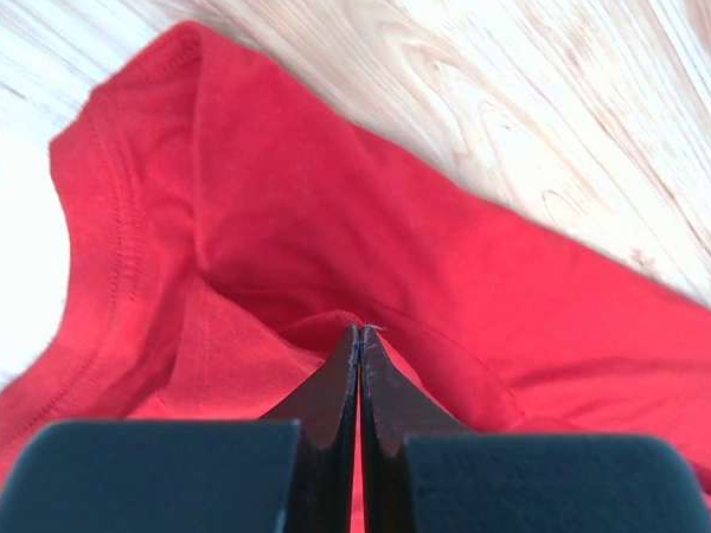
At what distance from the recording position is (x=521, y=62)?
224mm

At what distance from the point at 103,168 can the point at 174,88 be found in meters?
0.043

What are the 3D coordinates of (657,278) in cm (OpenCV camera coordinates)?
(19.6, 0.8, 29.4)

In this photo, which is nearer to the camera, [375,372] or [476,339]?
[375,372]

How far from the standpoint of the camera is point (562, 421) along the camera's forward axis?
1.010 feet

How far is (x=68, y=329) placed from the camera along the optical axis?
207 mm

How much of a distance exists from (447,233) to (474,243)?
0.061ft

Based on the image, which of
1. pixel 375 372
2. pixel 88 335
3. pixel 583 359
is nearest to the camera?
pixel 375 372

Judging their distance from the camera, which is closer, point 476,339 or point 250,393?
point 250,393

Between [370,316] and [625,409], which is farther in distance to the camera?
[625,409]

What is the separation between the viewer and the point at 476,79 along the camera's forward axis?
0.221 metres

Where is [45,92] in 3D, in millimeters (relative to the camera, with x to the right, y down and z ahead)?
(-118, -66, 178)

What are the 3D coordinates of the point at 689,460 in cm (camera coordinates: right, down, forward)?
(27.2, 15.8, 36.5)

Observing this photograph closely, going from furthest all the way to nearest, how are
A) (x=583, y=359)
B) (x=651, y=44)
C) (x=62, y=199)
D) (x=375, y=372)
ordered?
(x=583, y=359) → (x=651, y=44) → (x=62, y=199) → (x=375, y=372)

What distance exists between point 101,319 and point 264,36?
141mm

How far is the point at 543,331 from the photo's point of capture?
0.278 meters

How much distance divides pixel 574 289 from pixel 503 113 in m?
0.117

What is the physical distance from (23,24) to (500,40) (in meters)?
0.196

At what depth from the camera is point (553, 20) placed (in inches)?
8.75

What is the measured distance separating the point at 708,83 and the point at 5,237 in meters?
0.361

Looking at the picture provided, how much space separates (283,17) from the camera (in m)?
0.191

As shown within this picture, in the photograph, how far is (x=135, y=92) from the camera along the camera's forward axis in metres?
0.183

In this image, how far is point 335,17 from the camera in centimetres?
19.7
